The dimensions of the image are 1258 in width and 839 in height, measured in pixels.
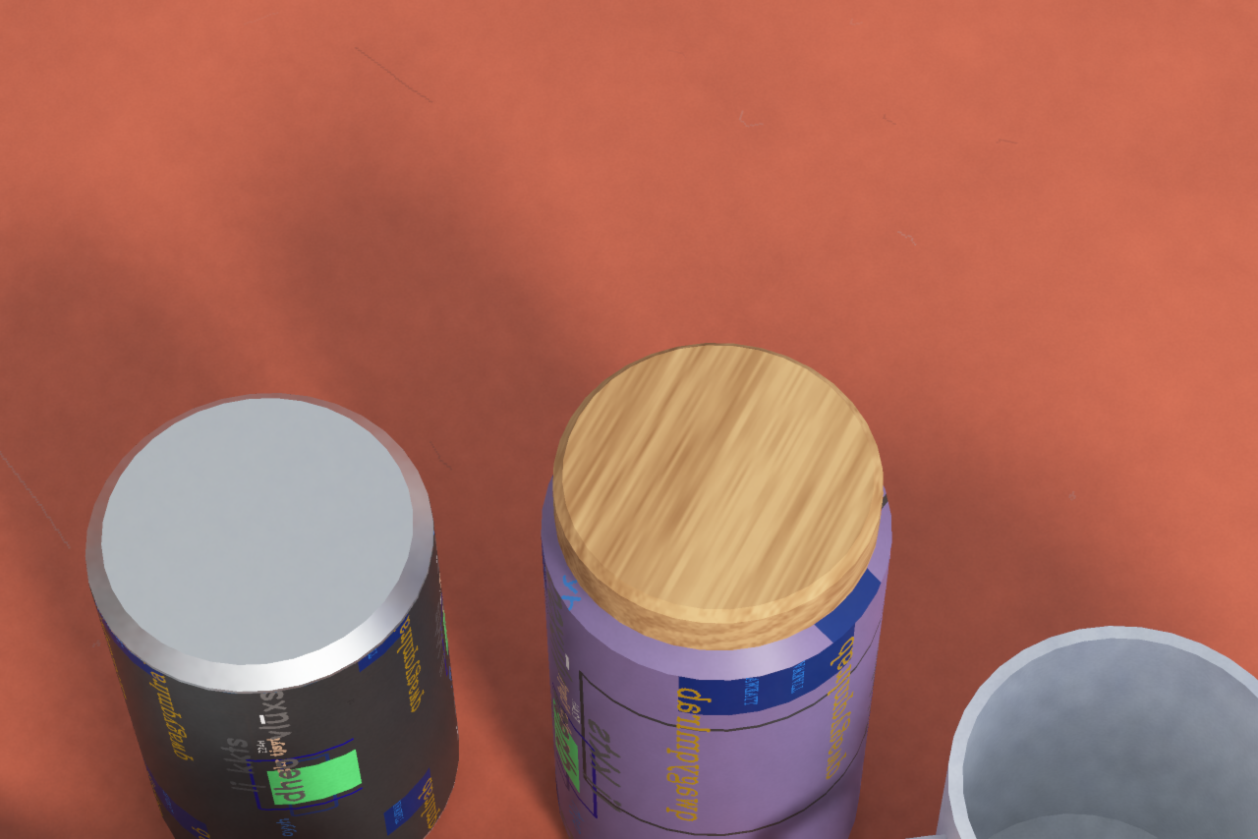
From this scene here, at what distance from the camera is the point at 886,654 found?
75.1cm

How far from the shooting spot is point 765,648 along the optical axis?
0.61m

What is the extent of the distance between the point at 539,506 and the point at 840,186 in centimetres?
13.0

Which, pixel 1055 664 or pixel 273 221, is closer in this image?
pixel 1055 664

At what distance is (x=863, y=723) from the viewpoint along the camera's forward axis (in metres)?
0.67

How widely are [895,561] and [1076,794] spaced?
83mm

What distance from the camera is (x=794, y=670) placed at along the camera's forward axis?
2.001ft

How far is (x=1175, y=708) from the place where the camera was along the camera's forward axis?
0.67 m

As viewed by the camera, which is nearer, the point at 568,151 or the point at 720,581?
the point at 720,581

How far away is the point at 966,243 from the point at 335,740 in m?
0.26

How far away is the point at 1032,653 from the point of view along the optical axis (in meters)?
0.65

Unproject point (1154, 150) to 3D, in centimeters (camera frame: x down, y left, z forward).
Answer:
(-7.4, -14.4, 83.6)

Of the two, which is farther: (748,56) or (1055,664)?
(748,56)

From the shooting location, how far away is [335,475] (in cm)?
65.0

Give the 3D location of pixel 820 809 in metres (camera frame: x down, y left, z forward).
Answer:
(0.087, -0.043, 0.676)

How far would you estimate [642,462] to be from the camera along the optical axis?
61.1cm

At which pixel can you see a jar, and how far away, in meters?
(714, 599), 0.593 meters

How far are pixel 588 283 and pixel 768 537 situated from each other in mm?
223
